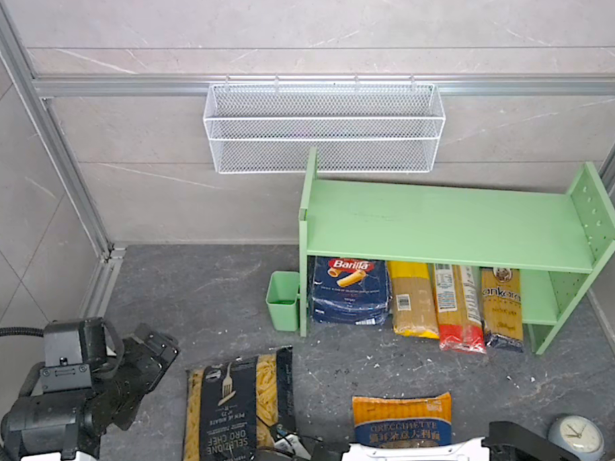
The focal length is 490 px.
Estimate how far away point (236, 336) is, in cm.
105.9
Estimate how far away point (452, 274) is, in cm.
96.7
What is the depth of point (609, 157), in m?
1.067
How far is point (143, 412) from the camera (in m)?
0.943
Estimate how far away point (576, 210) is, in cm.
91.2
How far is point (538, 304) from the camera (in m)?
0.949
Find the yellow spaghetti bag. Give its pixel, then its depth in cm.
(412, 283), 95.5 cm
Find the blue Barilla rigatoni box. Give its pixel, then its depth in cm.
(353, 290), 90.0 cm
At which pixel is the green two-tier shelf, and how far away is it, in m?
(536, 232), 0.921 m
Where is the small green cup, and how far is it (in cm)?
(282, 296), 109.0 cm
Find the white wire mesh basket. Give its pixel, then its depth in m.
(358, 133), 0.900 m
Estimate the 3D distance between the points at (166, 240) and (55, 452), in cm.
86.9
